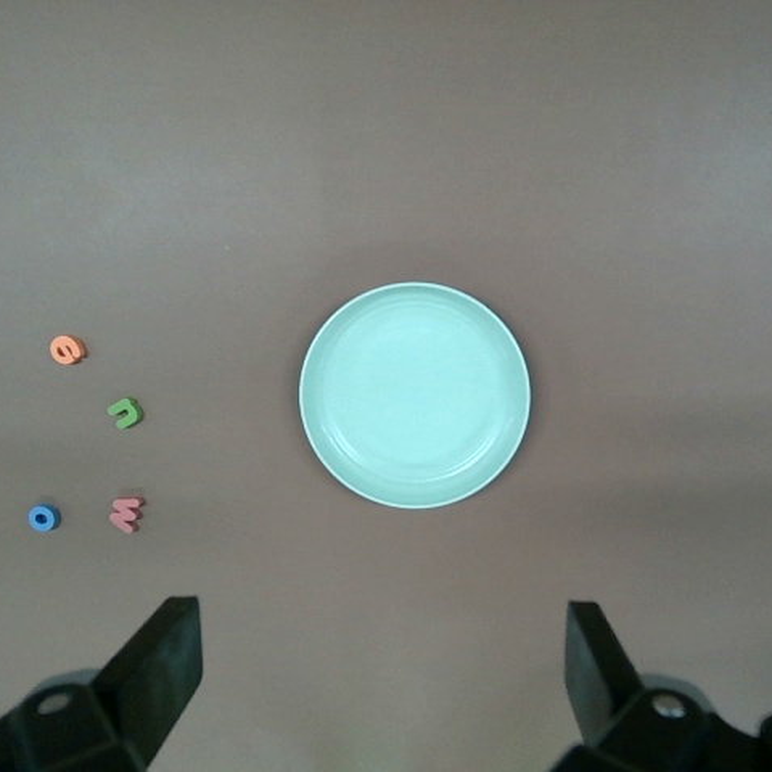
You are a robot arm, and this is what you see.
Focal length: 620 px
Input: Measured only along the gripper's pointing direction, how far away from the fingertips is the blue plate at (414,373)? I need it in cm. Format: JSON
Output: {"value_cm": 39.5}
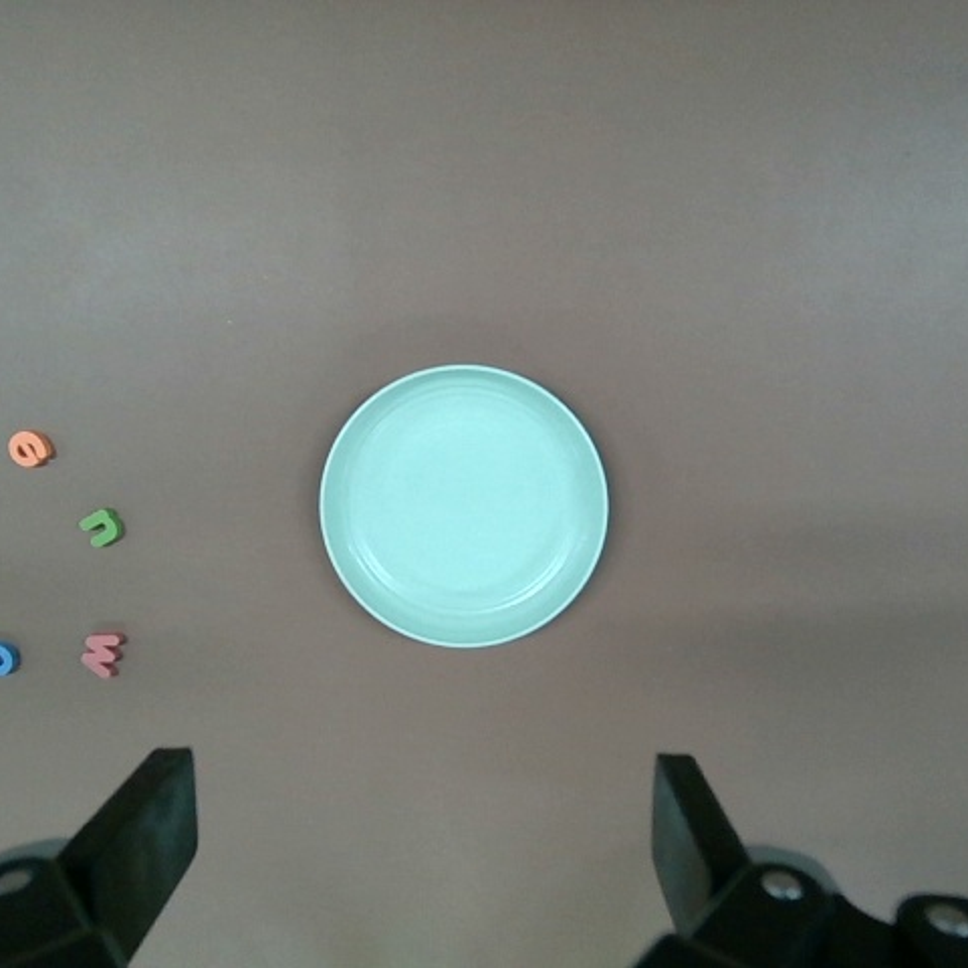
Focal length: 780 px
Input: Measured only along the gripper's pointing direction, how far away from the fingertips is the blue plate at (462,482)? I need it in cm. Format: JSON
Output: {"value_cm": 39.6}
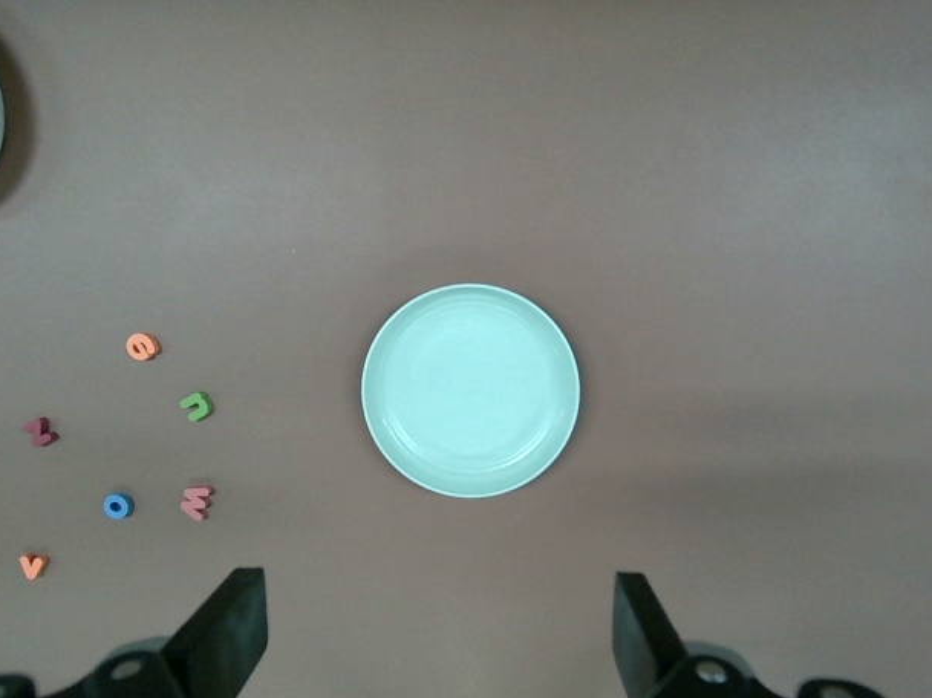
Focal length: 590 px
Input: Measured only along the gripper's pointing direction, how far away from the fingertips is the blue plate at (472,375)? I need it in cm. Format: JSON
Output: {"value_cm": 39.7}
